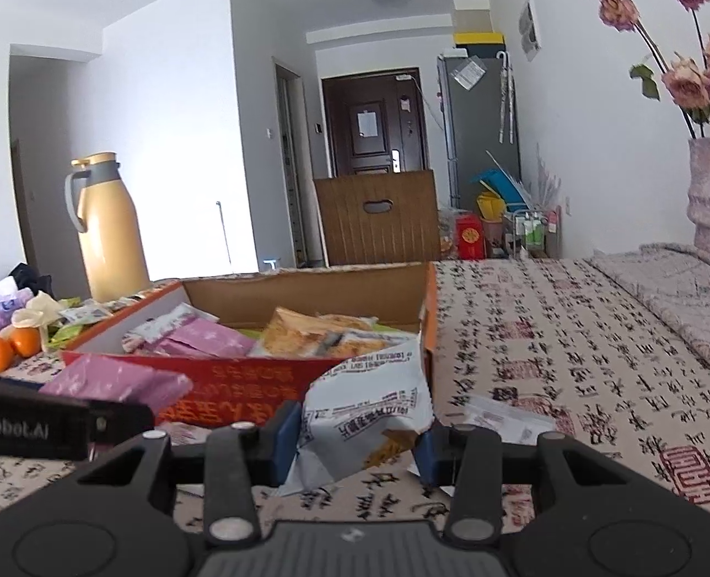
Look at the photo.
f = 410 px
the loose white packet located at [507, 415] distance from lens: 25 centimeters
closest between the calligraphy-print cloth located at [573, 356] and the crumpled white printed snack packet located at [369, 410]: the crumpled white printed snack packet
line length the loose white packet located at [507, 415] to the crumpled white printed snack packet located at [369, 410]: 16 centimeters
